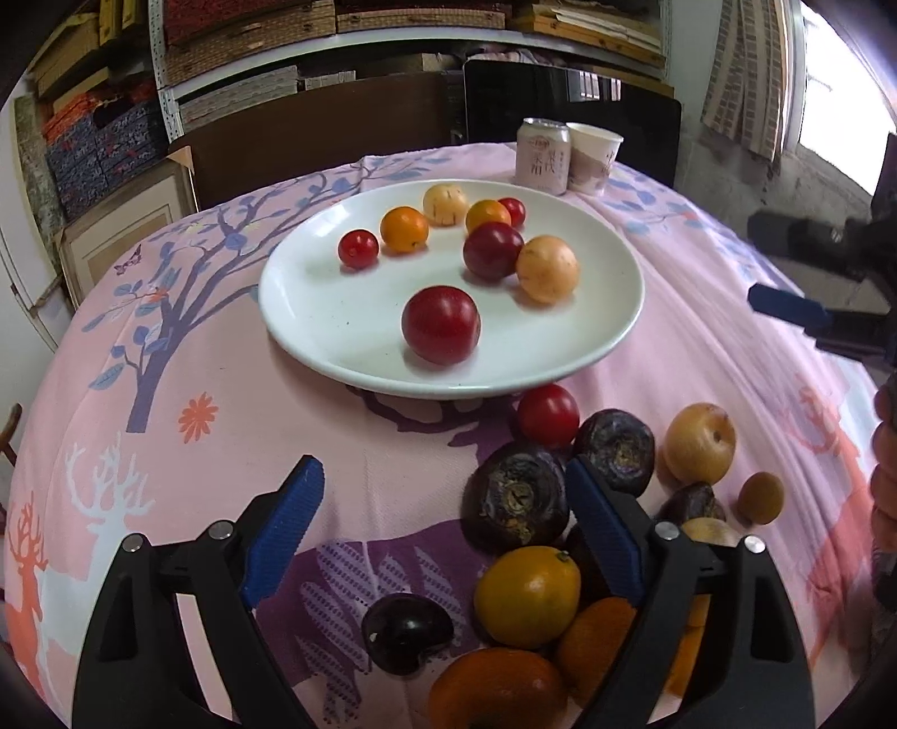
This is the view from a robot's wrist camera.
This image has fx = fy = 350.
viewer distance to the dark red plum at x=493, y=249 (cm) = 20.5
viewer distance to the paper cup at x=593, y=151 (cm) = 31.6
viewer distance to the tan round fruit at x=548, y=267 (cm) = 18.8
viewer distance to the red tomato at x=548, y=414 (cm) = 14.2
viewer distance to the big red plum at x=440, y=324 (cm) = 15.4
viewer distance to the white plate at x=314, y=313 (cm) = 20.9
